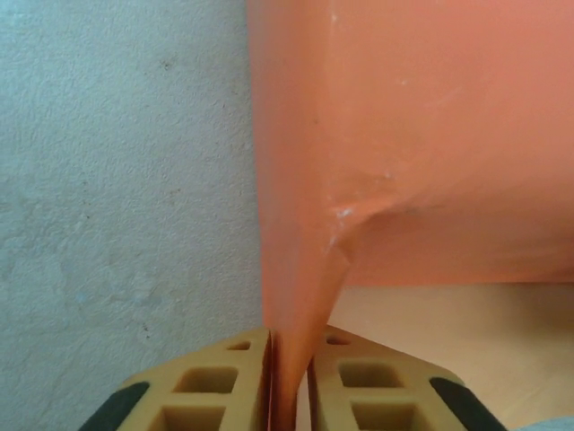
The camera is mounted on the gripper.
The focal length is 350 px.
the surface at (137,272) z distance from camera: 4.3 in.
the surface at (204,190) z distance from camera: 4.6 in.
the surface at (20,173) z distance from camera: 4.2 in.
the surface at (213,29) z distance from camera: 5.0 in.
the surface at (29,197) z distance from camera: 4.2 in.
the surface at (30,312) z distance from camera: 4.0 in.
